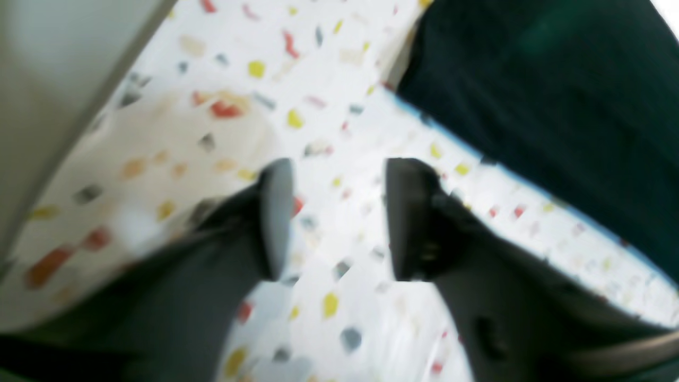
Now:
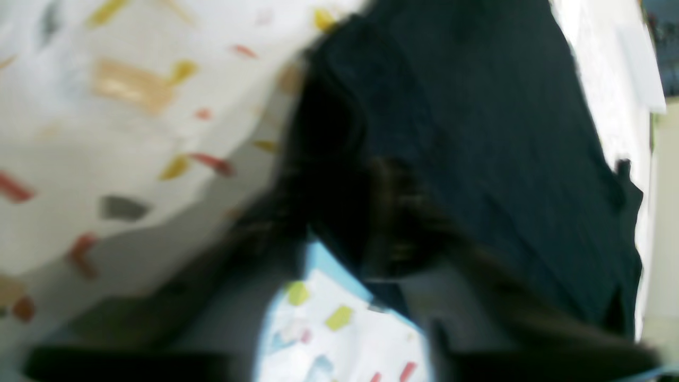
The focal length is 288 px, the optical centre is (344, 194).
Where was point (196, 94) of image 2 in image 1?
[372, 63]
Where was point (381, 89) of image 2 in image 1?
[461, 39]
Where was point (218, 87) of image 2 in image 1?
[380, 58]
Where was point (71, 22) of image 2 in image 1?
[327, 45]
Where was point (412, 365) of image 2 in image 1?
[523, 208]
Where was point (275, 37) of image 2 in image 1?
[398, 29]
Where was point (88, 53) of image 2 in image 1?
[334, 55]
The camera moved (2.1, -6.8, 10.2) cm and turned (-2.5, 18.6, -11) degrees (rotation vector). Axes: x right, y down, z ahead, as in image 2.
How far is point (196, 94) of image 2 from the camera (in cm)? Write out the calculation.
Same point in image 1: (372, 63)
Lens distortion: small
Corrected for the turn = (372, 63) rotated by (2.5, -18.6, 11) degrees = (304, 45)
Disparity in x = 304 - 196 = 108 px
Pixels from centre = 304 - 344 = -40 px
Depth = (focal length * move right - pixels from centre * move ahead) / disparity = (288 * 2.1 - (-40) * 10.2) / 108 = (604.8 - (-408)) / 108 = 1012.8 / 108 = 9.4 cm
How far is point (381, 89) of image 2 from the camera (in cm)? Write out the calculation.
Same point in image 1: (461, 39)
Lens distortion: small
Corrected for the turn = (461, 39) rotated by (2.5, -18.6, 11) degrees = (390, 52)
Disparity in y = 52 - 89 = -37 px
Pixels from centre = 52 - 194 = -142 px
Depth = (focal length * move down - pixels from centre * move ahead) / disparity = (288 * (-6.8) - (-142) * 10.2) / (-37) = (-1958.4 - (-1448.4)) / (-37) = -510 / (-37) = 13.8 cm
